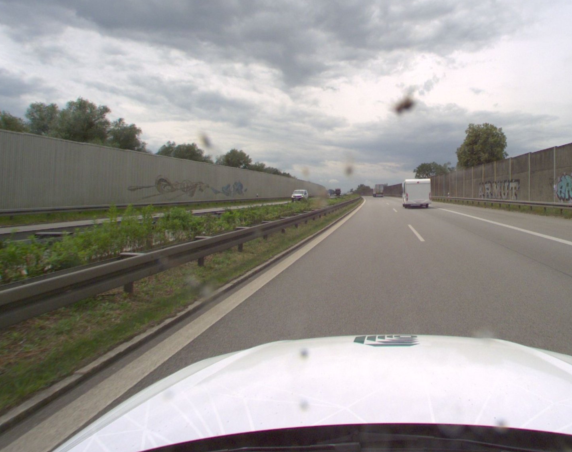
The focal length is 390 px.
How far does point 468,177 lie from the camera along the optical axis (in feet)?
141

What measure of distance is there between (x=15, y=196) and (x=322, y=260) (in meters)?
20.9

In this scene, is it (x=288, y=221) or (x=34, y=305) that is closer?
(x=34, y=305)

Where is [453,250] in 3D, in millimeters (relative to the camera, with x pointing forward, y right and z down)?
(9167, 4230, 642)

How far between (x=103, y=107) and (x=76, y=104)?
3835mm

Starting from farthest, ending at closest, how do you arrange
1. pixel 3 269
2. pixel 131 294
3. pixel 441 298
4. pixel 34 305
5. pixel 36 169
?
pixel 36 169 → pixel 131 294 → pixel 441 298 → pixel 3 269 → pixel 34 305

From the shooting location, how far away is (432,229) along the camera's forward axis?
14360 millimetres

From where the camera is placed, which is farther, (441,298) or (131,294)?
(131,294)

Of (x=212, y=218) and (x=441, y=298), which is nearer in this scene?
(x=441, y=298)

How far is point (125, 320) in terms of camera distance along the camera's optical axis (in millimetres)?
5000

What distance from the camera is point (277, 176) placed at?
71.5 m

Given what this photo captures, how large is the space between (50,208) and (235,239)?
21275 mm

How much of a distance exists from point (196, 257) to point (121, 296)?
1.25 metres

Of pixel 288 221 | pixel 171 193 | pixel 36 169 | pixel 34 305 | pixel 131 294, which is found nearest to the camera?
pixel 34 305

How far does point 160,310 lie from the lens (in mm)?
5303

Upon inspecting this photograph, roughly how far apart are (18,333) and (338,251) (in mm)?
6865

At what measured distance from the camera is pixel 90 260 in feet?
20.5

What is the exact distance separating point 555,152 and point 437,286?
22.5 m

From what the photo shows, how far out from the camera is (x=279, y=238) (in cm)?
1210

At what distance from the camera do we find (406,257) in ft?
28.4

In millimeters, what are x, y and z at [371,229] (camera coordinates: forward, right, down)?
(15616, 3565, 169)

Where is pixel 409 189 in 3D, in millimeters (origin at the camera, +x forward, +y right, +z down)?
(31644, 10653, -3068)

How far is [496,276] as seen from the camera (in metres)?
6.21
